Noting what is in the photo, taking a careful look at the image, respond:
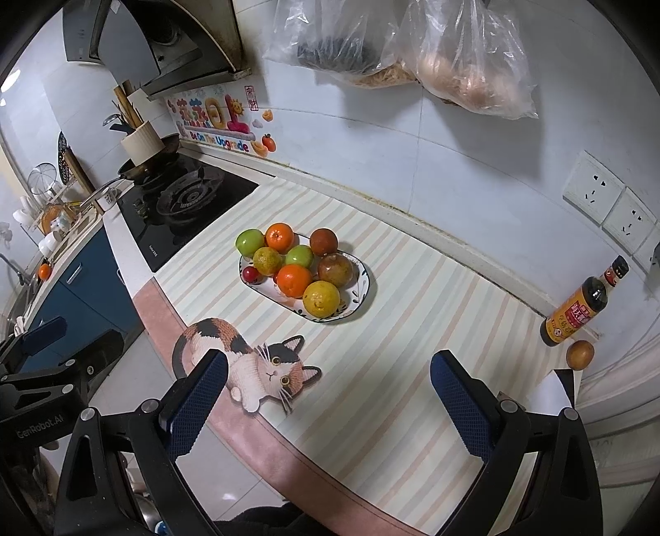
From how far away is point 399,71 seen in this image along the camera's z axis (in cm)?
26.2

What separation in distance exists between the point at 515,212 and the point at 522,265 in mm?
119

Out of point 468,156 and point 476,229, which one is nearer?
point 468,156

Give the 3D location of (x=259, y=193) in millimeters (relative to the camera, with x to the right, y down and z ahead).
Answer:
(-198, -250, 690)

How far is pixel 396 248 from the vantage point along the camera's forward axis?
0.534 m

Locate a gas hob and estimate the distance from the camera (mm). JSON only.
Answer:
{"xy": [182, 202], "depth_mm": 688}

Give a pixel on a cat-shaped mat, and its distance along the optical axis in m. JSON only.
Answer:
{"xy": [248, 363], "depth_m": 0.421}

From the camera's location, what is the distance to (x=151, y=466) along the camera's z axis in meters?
0.040

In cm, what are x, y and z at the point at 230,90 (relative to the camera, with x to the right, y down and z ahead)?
(-28.8, -55.9, 55.5)

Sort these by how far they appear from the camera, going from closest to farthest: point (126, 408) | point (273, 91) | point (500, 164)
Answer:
point (500, 164) < point (273, 91) < point (126, 408)

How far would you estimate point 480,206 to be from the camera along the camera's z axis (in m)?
0.385

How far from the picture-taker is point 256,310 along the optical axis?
1.572 feet

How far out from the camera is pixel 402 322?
17.31 inches

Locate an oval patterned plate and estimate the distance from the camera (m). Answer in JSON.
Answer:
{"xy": [363, 285], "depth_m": 0.463}

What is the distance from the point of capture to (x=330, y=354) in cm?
41.9

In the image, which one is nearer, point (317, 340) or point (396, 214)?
point (317, 340)

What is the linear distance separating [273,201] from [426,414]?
61.4cm

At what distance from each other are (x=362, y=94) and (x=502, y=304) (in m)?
0.489

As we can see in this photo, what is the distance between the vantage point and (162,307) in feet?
1.647

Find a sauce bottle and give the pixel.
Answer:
[582, 303]

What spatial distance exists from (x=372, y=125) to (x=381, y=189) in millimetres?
151
